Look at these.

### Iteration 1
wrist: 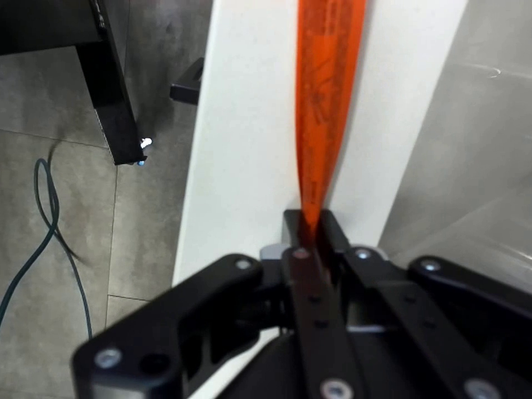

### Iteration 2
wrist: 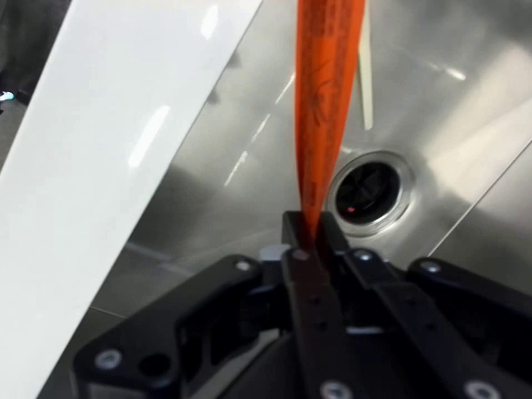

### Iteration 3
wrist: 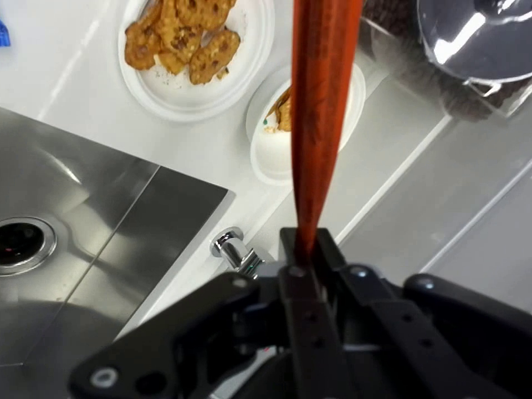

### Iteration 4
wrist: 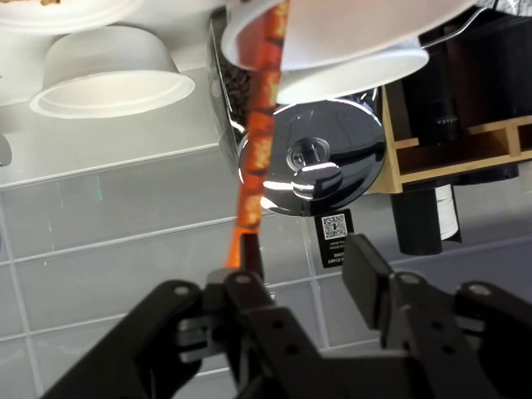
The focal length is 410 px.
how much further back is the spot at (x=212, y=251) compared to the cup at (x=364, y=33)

28.8cm

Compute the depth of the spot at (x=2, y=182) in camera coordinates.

49.2cm

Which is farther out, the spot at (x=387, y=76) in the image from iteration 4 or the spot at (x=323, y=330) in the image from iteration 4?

The spot at (x=323, y=330) in the image from iteration 4

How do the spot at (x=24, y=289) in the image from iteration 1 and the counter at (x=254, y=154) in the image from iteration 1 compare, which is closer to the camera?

The counter at (x=254, y=154) in the image from iteration 1

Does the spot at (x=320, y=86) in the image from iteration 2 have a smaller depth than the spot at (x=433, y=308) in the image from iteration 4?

No

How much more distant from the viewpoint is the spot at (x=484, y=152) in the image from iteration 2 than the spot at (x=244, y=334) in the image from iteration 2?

40.4cm

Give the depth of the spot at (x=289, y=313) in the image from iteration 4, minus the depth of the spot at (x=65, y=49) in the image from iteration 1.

-81.6cm

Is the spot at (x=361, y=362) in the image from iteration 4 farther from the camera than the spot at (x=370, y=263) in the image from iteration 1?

No

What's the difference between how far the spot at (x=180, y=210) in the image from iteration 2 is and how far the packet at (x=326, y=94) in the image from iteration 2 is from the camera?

33.2cm

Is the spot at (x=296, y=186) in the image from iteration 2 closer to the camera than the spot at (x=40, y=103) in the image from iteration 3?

No

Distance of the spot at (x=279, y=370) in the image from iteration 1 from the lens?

8.5cm

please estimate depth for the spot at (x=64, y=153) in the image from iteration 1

101.2cm

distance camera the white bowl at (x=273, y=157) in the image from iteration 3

45.3cm

